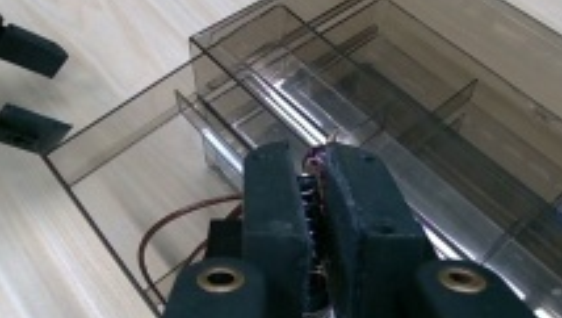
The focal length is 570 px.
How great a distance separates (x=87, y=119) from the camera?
1.206 ft

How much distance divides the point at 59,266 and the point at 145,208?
57 millimetres

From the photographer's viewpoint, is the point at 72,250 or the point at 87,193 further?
the point at 87,193

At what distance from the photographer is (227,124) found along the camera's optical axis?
268mm

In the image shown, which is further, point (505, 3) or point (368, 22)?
point (368, 22)

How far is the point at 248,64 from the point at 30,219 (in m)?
0.16

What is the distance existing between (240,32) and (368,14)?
0.10 m

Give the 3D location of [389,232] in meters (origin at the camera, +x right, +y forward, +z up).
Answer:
(0.014, 0.077, -0.010)

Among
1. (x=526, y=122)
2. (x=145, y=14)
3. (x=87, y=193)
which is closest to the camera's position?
(x=526, y=122)

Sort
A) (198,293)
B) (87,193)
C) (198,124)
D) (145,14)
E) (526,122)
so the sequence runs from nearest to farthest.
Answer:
(198,293) → (198,124) → (526,122) → (87,193) → (145,14)

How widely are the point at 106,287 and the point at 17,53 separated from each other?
161 millimetres

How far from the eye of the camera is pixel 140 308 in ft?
0.97

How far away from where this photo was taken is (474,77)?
31.4 cm

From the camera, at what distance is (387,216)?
80 mm

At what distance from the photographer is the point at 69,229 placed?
12.60 inches

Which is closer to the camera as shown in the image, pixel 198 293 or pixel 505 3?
pixel 198 293

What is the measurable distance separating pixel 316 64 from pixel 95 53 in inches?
8.10

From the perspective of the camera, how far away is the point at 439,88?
12.96 inches

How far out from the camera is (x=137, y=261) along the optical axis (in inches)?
12.18

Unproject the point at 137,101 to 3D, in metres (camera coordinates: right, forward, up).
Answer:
(-0.063, 0.250, 0.026)

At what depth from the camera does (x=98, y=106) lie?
37.5 centimetres

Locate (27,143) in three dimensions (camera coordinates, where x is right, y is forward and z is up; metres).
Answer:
(-0.142, 0.313, 0.009)

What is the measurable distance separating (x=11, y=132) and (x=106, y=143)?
0.278ft
